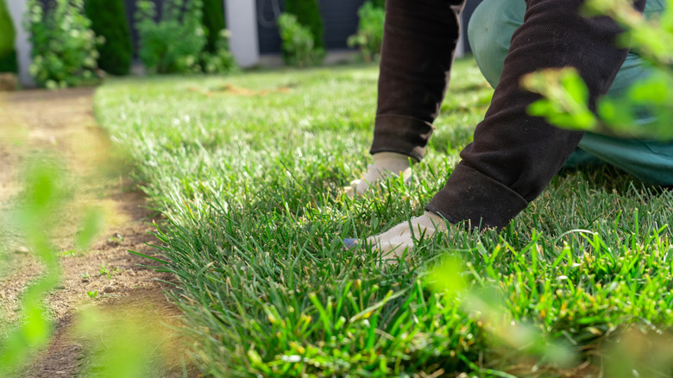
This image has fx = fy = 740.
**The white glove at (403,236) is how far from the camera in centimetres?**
Somewhere near 88.2 cm.

